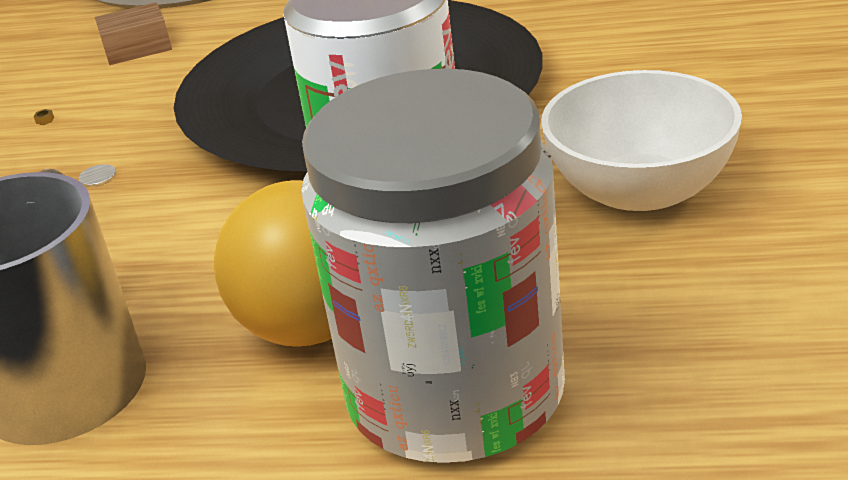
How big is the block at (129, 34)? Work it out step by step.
Actual size: about 4.0 cm
Edge pixels: (102, 41), (165, 25)
Size in the image = sqrt((165 - 102)^2 + (41 - 25)^2) = 65 px
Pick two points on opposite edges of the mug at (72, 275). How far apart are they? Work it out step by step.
Actual size: about 10.0 cm
Edge pixels: (72, 437), (73, 178)
Size in the image = sqrt((73 - 72)^2 + (437 - 178)^2) = 259 px
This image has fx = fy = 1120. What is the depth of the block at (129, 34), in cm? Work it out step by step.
Depth = focal length * actual size / size in the image = 1120 * 4.0 / 65 = 68.9 cm
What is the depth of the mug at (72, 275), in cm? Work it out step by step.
Depth = focal length * actual size / size in the image = 1120 * 10.0 / 259 = 43.2 cm
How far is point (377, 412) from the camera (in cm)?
39.0
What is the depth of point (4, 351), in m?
0.405
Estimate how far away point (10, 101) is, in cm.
68.6
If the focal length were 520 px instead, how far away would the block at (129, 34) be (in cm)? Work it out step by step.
Depth = focal length * actual size / size in the image = 520 * 4.0 / 65 = 32.0 cm
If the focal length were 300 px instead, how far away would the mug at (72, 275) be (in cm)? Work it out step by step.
Depth = focal length * actual size / size in the image = 300 * 10.0 / 259 = 11.6 cm
